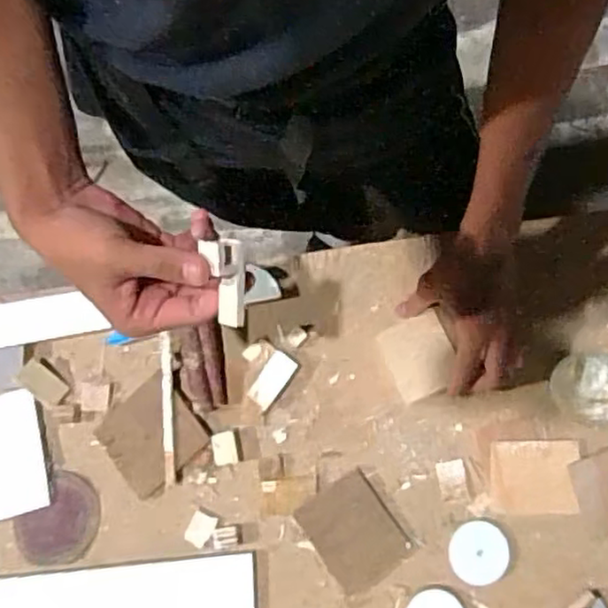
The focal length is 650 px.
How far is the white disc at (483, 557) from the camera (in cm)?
61.8
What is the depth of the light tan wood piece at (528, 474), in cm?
62.9
